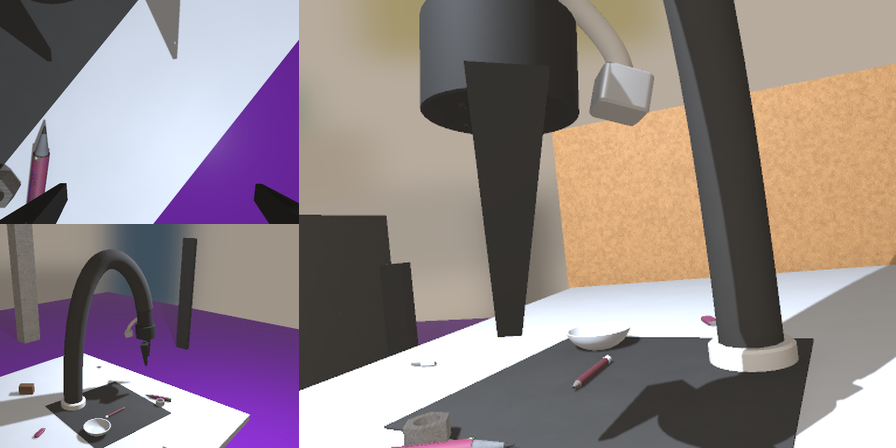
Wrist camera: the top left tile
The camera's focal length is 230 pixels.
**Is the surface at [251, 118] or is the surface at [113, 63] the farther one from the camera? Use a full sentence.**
Of the two, the surface at [251, 118] and the surface at [113, 63], the farther is the surface at [251, 118].

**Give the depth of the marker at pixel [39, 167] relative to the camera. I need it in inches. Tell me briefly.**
The marker at pixel [39, 167] sits 8.7 in from the camera.

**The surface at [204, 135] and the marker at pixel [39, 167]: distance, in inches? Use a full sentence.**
The estimated distance from the marker at pixel [39, 167] to the surface at [204, 135] is 6.5 in.

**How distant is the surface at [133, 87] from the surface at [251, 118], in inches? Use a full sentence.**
Going straight from the surface at [251, 118] to the surface at [133, 87] covers 37.0 in.

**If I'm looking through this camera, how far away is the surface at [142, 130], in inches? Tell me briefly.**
The depth at the surface at [142, 130] is 9.1 in.

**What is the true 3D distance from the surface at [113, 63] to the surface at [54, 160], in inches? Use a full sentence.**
Measured point to point, the surface at [113, 63] and the surface at [54, 160] are 4.6 in apart.

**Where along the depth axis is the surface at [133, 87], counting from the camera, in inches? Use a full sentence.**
Looking through the camera, the surface at [133, 87] is about 8.6 in away.

